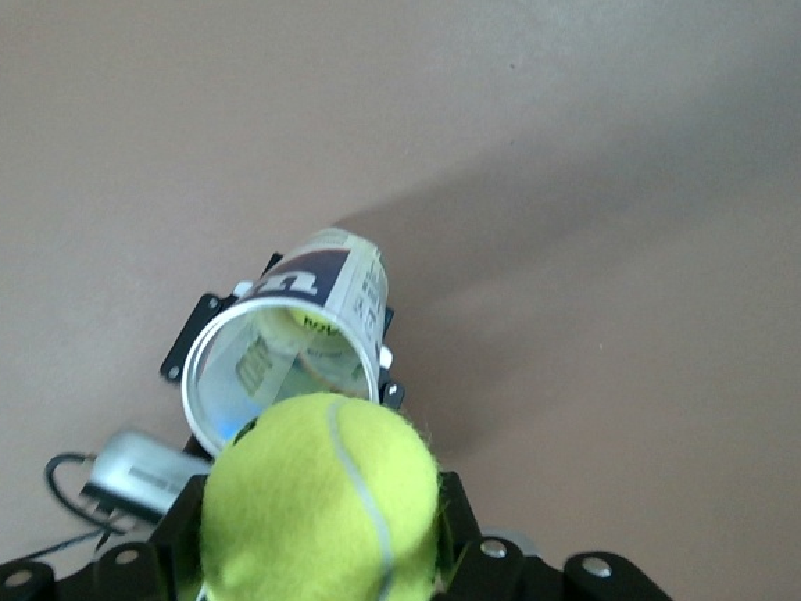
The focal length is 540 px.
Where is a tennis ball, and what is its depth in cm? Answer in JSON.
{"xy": [318, 508], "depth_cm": 11.9}
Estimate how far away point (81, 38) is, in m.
0.37
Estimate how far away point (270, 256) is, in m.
0.40
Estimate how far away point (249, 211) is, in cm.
39.3
